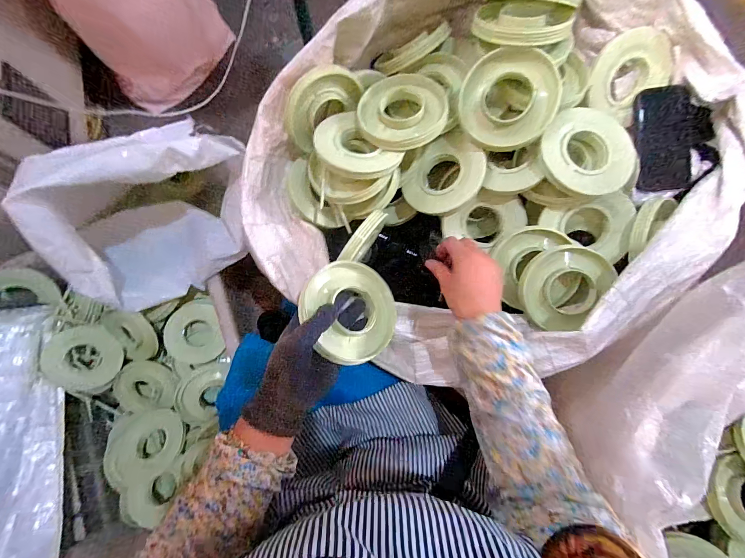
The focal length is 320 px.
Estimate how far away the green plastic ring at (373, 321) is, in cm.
41.6
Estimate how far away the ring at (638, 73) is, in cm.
50.4
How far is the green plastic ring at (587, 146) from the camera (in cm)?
45.2
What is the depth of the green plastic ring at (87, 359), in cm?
68.2
